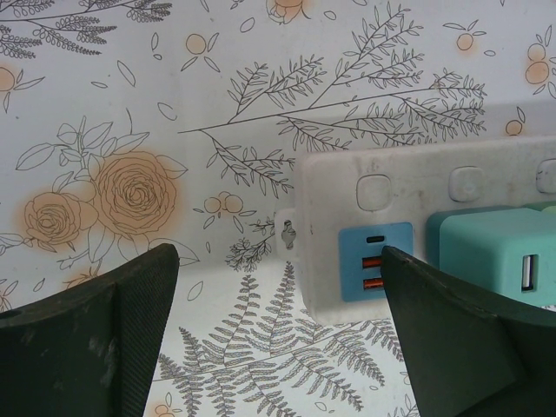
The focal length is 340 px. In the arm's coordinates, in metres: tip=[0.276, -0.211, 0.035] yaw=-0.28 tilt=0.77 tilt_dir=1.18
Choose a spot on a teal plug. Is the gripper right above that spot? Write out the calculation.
Teal plug: at (500, 251)
Where the gripper would land: (272, 240)
Error right in the image ~ 0.066 m
Error up in the image ~ 0.010 m (measured parallel to the ground, though from here the point appears below the landing spot)
Image right, in the arm's axes = (cos(yaw), sin(yaw)) = (cos(-0.28), sin(-0.28)) = (0.961, -0.276)
Image up, in the arm's axes = (-sin(yaw), cos(yaw)) = (0.276, 0.961)
Move = error right * image right + error up * image up = 0.066 * (0.961, -0.276) + 0.010 * (0.276, 0.961) = (0.066, -0.009) m
Target = tip + move = (0.276, -0.211) + (0.066, -0.009) = (0.342, -0.220) m
Distance to move = sqrt(0.066**2 + (-0.009)**2) = 0.067 m
Lined up (within 0.02 m)? 0.067 >= 0.02, so no
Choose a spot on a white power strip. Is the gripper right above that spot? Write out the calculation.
White power strip: at (346, 190)
Where the gripper would land: (272, 240)
Error right in the image ~ 0.029 m
Error up in the image ~ 0.027 m
Image right, in the arm's axes = (cos(yaw), sin(yaw)) = (cos(-0.28), sin(-0.28)) = (0.961, -0.276)
Image up, in the arm's axes = (-sin(yaw), cos(yaw)) = (0.276, 0.961)
Move = error right * image right + error up * image up = 0.029 * (0.961, -0.276) + 0.027 * (0.276, 0.961) = (0.035, 0.018) m
Target = tip + move = (0.276, -0.211) + (0.035, 0.018) = (0.311, -0.193) m
Distance to move = sqrt(0.035**2 + 0.018**2) = 0.039 m
Lined up (within 0.02 m)? 0.039 >= 0.02, so no
